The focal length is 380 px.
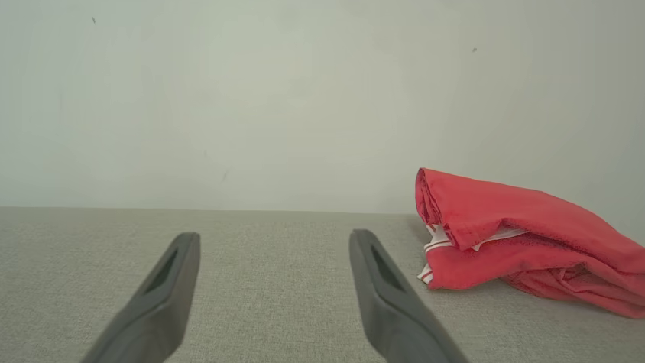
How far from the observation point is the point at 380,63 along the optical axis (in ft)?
2.015

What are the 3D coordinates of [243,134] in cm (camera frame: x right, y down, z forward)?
(-13.3, -7.7, 63.4)

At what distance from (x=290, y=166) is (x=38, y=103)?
0.438 m

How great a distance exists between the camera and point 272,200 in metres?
0.667

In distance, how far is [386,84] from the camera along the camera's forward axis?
62.3cm

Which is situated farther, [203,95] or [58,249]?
[203,95]

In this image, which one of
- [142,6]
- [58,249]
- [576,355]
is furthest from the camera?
[142,6]

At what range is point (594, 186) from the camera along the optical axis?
0.677 meters

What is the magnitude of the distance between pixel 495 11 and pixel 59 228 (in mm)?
657

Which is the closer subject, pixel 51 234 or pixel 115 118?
pixel 51 234

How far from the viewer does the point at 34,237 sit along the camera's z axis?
37.0cm

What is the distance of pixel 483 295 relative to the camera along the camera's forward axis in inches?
12.89

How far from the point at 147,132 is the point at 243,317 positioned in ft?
1.523

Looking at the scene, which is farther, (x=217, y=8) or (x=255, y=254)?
(x=217, y=8)

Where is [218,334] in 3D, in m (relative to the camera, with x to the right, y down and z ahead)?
(-0.075, 0.110, 0.256)

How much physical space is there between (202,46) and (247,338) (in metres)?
0.485

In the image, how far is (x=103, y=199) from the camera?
0.657 meters

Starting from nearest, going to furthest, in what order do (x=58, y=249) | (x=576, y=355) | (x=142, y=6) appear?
(x=576, y=355) < (x=58, y=249) < (x=142, y=6)

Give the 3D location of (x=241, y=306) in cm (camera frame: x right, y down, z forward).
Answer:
(-6.5, 9.9, 28.8)

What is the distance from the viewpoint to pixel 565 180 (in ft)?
2.209

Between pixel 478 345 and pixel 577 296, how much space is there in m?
0.113

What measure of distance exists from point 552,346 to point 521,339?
0.022 metres

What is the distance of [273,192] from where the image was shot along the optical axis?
2.179 ft
